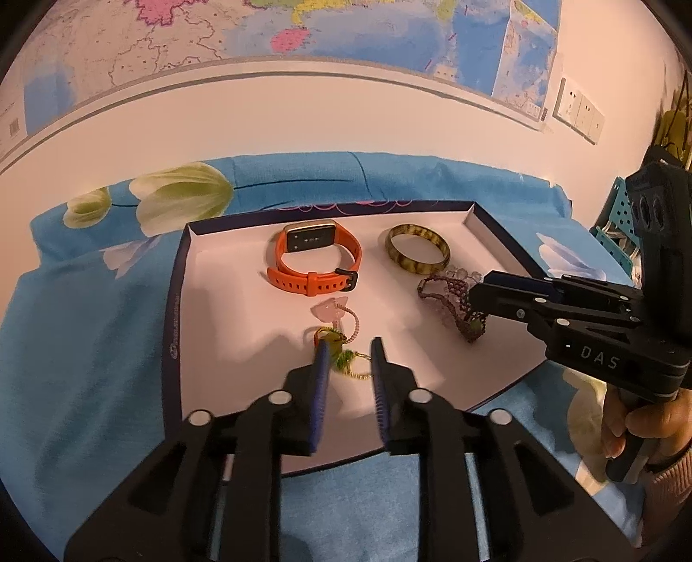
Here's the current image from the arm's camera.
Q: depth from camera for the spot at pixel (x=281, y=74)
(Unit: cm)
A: 20.3
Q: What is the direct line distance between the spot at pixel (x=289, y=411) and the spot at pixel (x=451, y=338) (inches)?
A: 5.5
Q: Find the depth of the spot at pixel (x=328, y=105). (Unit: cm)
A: 24.4
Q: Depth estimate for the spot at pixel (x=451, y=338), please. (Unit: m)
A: 0.177
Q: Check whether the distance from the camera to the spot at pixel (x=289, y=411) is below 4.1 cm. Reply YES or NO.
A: NO
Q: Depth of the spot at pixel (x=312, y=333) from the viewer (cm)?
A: 16.6
